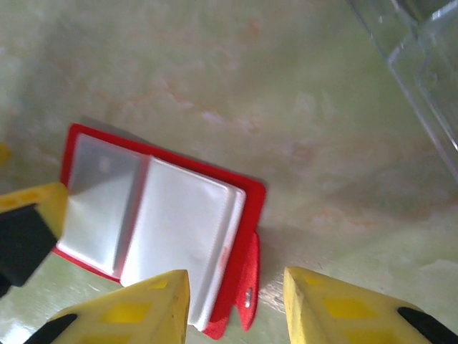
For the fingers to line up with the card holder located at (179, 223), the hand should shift 36 mm to the left.
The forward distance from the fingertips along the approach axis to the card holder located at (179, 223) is 88 mm.
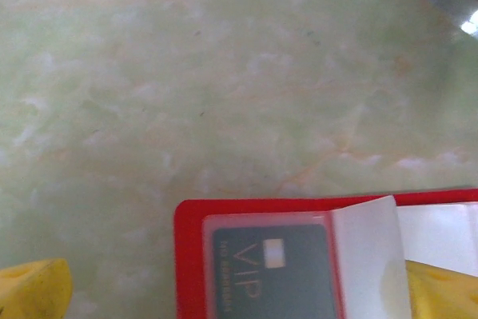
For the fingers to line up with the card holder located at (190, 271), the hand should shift 14 mm to the left.
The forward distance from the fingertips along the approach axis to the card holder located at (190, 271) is 17 mm.
